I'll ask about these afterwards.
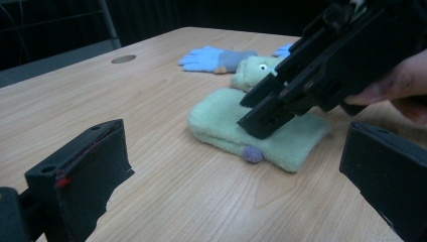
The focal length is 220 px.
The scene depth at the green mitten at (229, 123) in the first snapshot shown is 188 millimeters.
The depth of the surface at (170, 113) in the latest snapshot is 252 millimeters.
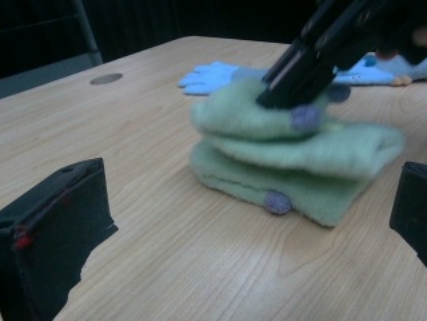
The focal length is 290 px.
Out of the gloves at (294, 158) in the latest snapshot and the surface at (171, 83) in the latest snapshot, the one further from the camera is the surface at (171, 83) in the latest snapshot.
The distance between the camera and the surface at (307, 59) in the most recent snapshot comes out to 145 millimeters.
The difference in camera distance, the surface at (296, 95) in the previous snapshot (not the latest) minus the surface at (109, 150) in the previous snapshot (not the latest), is 60 millimeters.
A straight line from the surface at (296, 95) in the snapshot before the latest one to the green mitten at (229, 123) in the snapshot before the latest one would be 65 millimeters long.
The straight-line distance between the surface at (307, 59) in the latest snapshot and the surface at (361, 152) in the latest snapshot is 53 millimeters.
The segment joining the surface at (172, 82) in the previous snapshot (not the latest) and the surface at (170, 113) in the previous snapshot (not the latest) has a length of 82 millimeters.
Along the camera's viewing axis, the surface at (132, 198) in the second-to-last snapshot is 160 millimeters out.
